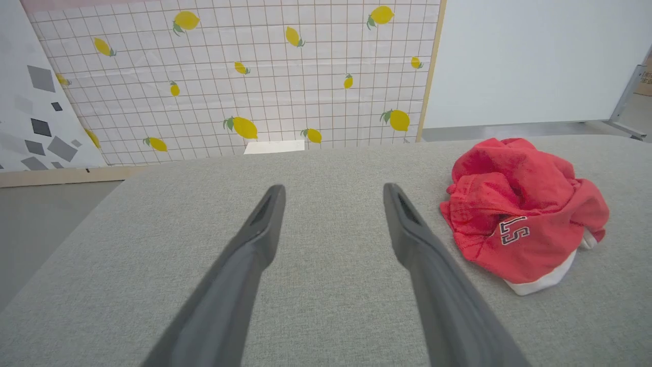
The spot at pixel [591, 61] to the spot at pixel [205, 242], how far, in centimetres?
167.1 centimetres
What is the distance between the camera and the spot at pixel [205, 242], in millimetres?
270 millimetres
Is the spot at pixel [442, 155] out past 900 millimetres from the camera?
no
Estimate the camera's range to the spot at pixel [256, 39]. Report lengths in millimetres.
761 millimetres
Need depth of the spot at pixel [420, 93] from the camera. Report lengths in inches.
35.5 inches
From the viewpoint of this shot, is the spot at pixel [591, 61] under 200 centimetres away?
yes
